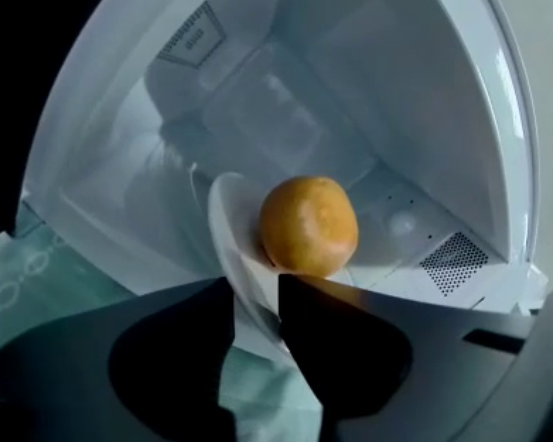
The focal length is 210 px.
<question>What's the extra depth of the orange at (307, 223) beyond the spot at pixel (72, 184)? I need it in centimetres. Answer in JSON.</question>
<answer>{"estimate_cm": 5.0}</answer>
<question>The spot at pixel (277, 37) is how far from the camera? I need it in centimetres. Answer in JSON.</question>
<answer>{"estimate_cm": 21.8}</answer>
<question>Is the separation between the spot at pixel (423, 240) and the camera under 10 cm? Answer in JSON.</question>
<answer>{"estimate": false}</answer>
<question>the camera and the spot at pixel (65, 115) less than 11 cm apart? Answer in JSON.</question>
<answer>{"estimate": true}</answer>
